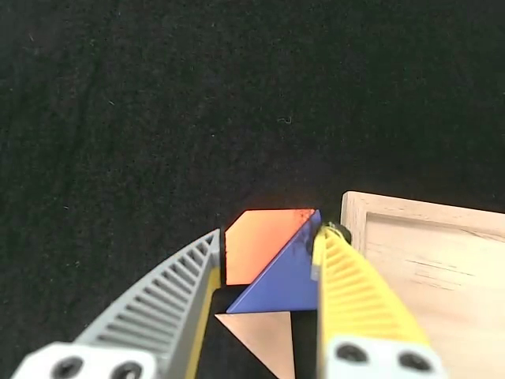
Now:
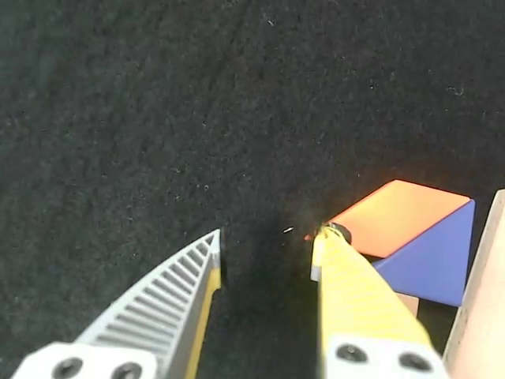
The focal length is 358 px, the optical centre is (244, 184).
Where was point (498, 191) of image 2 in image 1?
[344, 193]
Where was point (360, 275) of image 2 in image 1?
on the gripper
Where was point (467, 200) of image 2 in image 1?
[312, 211]
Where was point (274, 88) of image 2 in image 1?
[125, 157]
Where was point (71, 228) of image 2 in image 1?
out of view
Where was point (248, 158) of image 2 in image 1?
[112, 226]
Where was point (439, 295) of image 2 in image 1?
[306, 304]
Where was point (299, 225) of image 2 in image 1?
hidden
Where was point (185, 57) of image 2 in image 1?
[38, 151]
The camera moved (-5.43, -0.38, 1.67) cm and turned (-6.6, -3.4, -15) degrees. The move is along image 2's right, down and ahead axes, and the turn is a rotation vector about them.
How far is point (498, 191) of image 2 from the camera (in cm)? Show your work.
In image 1: (344, 193)
Lens distortion: small
Corrected for the turn = (344, 193) rotated by (6.6, 3.4, 15) degrees = (367, 181)
Shift in x = 367 − 498 = -131 px
Pixels from centre = 367 − 244 = 123 px
Depth = (focal length × move right − pixels from centre × move ahead) / shift = (358 × (-5.43) − 123 × 1.67) / (-131) = (-1943.94 − 205.41) / (-131) = -2149.35 / (-131) = 16.4 cm
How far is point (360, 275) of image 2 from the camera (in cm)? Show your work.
In image 1: it moves with the camera, so can't triangulate
Depth by eye ≈ 10.5 cm
